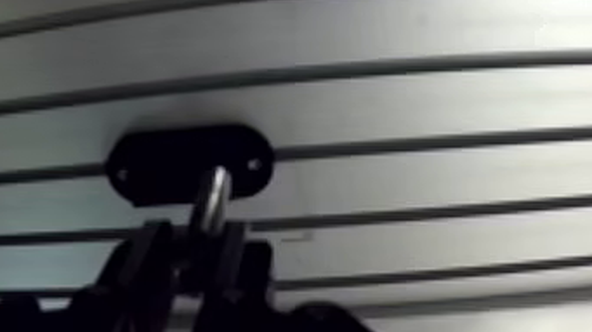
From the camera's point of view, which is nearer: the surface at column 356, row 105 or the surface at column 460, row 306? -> surface at column 356, row 105
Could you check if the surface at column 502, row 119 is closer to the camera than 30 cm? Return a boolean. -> false
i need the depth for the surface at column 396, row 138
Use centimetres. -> 39.2
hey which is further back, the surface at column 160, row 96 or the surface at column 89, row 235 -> surface at column 89, row 235
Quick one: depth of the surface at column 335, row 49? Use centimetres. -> 36.8
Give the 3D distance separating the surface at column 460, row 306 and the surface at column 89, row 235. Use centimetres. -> 26.4
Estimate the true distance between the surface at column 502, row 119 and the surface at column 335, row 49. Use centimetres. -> 10.8
